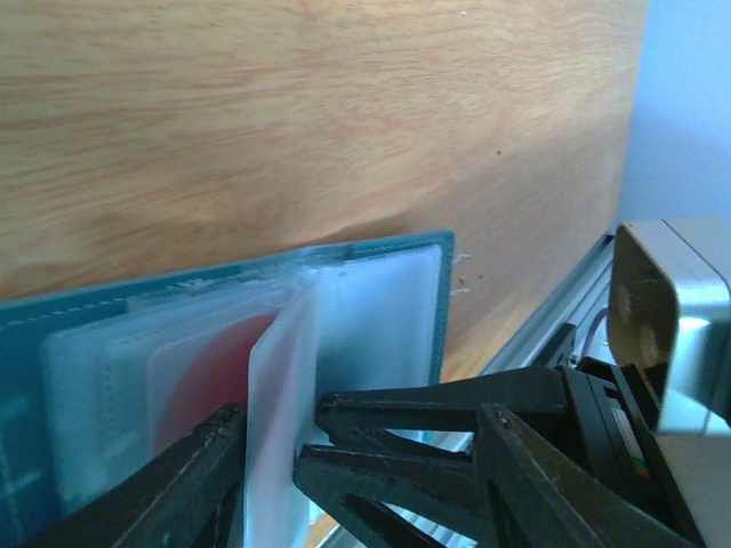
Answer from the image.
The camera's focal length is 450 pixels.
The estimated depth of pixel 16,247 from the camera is 8 centimeters.
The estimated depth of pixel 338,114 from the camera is 14 centimeters.
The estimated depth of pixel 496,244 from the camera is 25 centimeters.
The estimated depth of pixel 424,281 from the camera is 18 centimeters.
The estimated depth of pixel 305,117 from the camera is 13 centimeters.
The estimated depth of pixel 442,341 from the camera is 20 centimeters.
